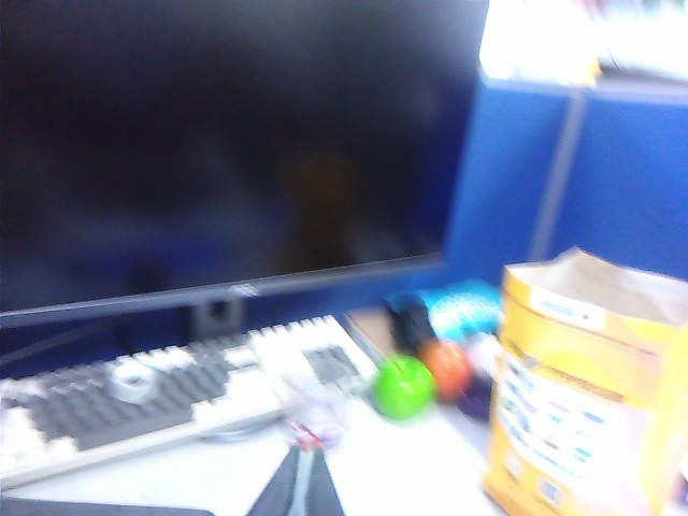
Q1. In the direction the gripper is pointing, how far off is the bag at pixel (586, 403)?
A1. 22.9 cm

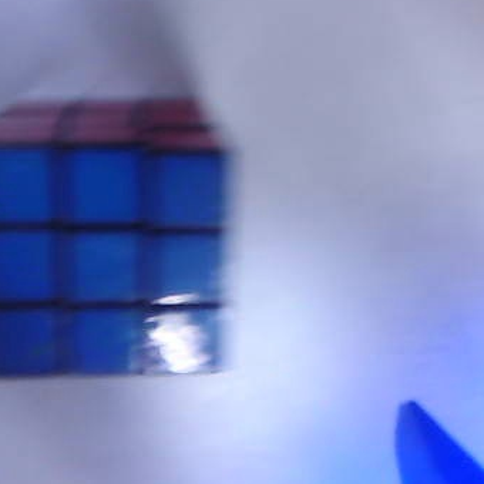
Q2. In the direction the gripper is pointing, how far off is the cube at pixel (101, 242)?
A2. 5.5 cm

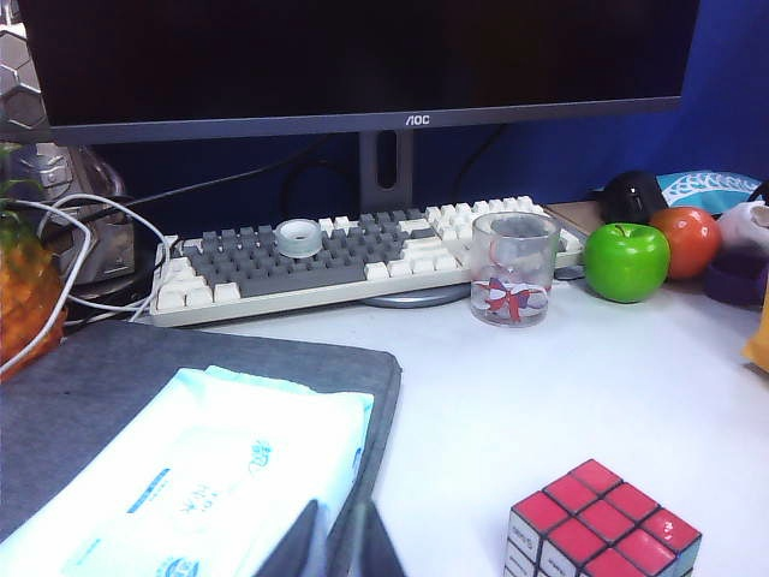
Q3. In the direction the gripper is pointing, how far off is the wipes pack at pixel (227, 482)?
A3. 10.7 cm

